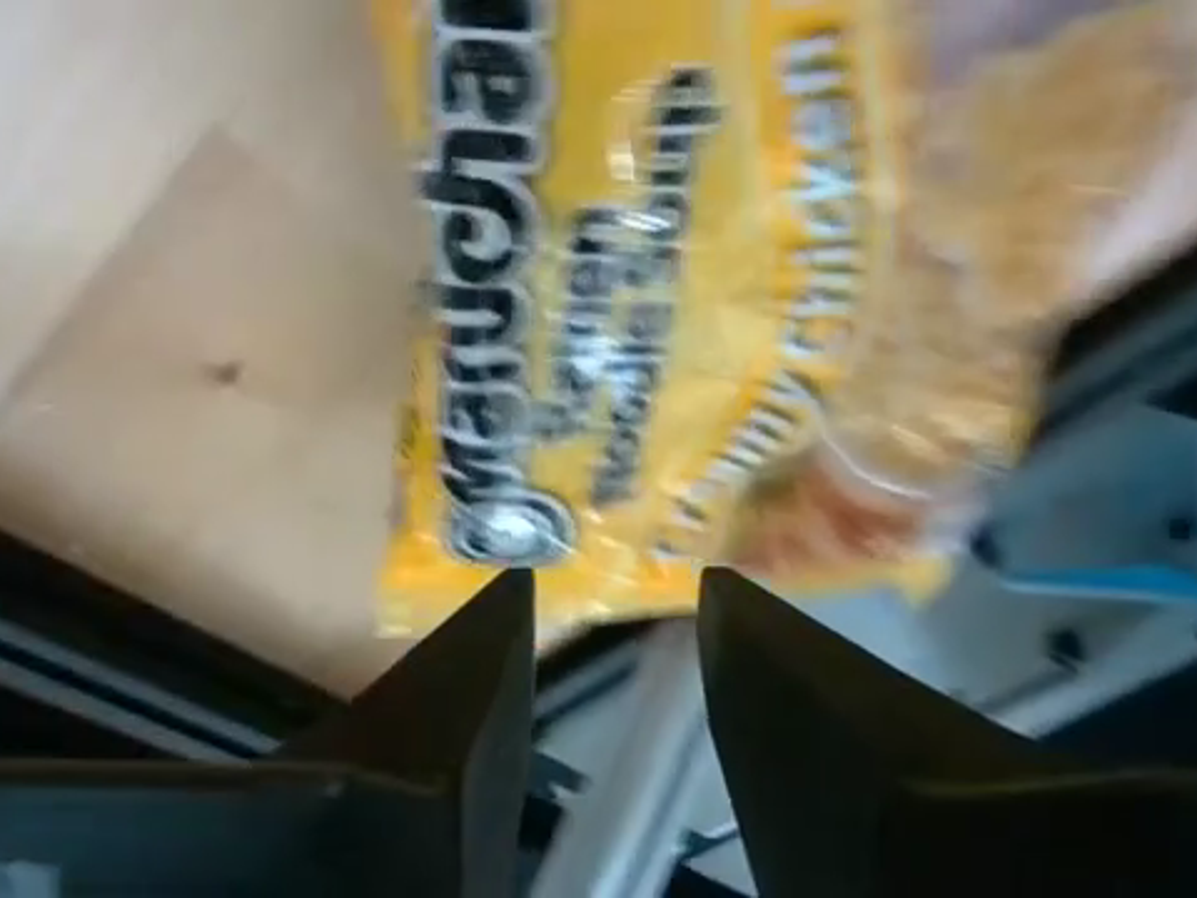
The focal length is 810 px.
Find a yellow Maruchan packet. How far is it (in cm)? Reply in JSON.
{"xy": [649, 135], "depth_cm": 9.7}
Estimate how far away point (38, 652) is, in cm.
18.4
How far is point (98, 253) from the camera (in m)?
0.143
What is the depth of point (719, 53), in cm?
9.1
